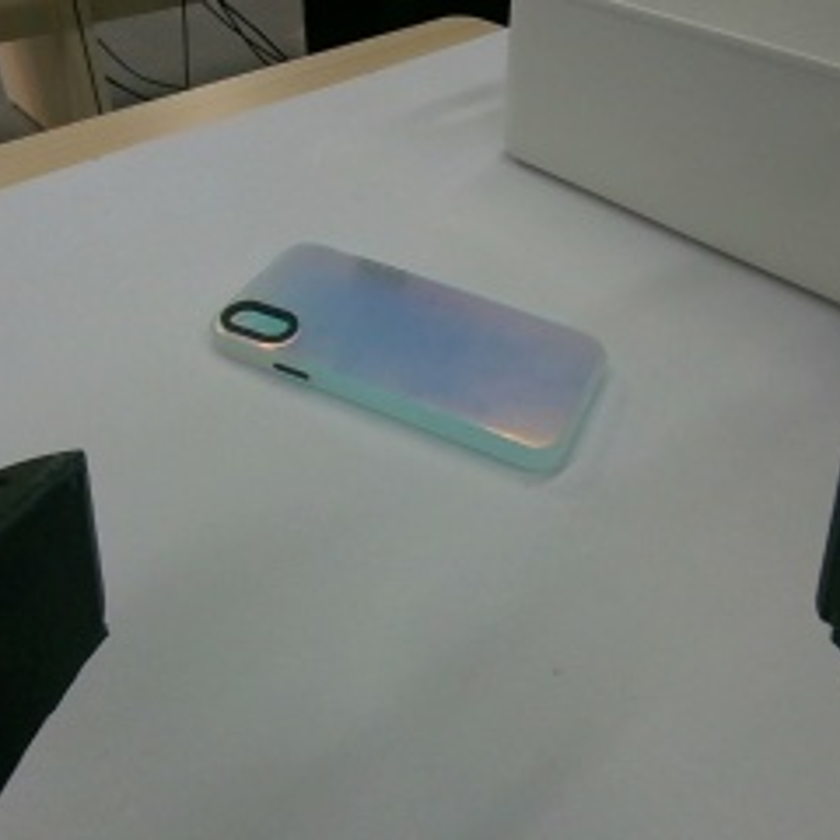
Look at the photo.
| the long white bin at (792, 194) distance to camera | 32.2 centimetres |
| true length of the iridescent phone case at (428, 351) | 15.0 centimetres |
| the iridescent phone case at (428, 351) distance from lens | 30.0 centimetres |
